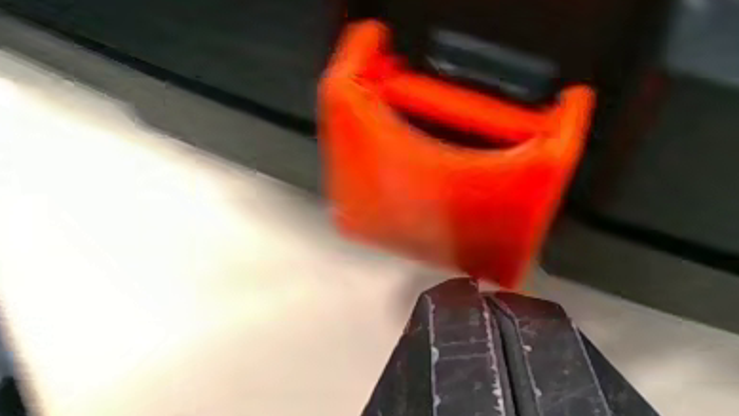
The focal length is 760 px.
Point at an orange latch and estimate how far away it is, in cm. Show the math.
Location: (470, 200)
Edges: (320, 116), (563, 192)
Span in pixels = √((563 − 320)² + (192 − 116)²) = 255 px
True span ≈ 2.7 cm
Depth = focal length × true span ÷ span in pixels = 760 × 2.7 ÷ 255 = 8.0 cm
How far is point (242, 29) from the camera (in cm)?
8.7
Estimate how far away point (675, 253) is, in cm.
9.7
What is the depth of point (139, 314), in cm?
12.8
